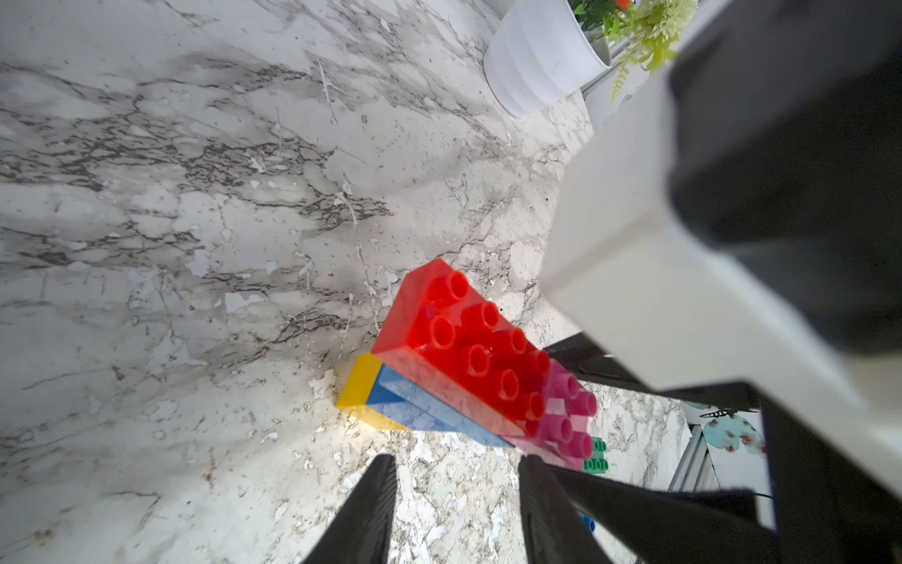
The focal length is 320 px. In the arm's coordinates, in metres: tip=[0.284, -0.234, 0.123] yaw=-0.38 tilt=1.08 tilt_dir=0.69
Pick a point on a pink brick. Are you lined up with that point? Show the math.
Pink brick: at (562, 415)
Where the gripper would land if lowered straight down: (317, 455)
Offset right in the picture ≈ 0.045 m
Offset up in the picture ≈ 0.014 m
Picture right, in the arm's axes = (cos(yaw), sin(yaw)) = (cos(-0.38), sin(-0.38)) = (0.929, -0.371)
Picture up, in the arm's axes = (-sin(yaw), cos(yaw)) = (0.371, 0.929)
Move = offset right * picture right + offset up * picture up = 0.045 * (0.929, -0.371) + 0.014 * (0.371, 0.929) = (0.047, -0.004) m
Goal = tip + move = (0.284, -0.234) + (0.047, -0.004) = (0.331, -0.238) m
Length of the move = sqrt(0.047^2 + (-0.004)^2) = 0.047 m
Lined up (within 0.02 m)? 0.047 >= 0.02, so no
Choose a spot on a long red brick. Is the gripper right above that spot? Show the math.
Long red brick: at (463, 341)
Where the gripper would land if lowered straight down: (317, 455)
Offset right in the picture ≈ -0.004 m
Offset up in the picture ≈ 0.033 m
Picture right, in the arm's axes = (cos(yaw), sin(yaw)) = (cos(-0.38), sin(-0.38)) = (0.929, -0.371)
Picture up, in the arm's axes = (-sin(yaw), cos(yaw)) = (0.371, 0.929)
Move = offset right * picture right + offset up * picture up = -0.004 * (0.929, -0.371) + 0.033 * (0.371, 0.929) = (0.009, 0.032) m
Goal = tip + move = (0.284, -0.234) + (0.009, 0.032) = (0.293, -0.202) m
Length of the move = sqrt(0.009^2 + 0.032^2) = 0.033 m
Lined up (within 0.02 m)? 0.033 >= 0.02, so no
